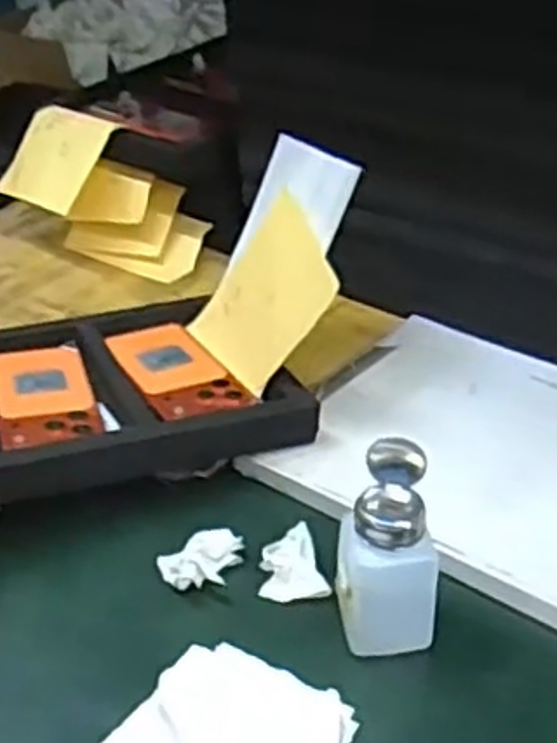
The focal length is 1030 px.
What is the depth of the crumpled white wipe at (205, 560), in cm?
69.0
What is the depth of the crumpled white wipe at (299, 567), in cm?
67.8
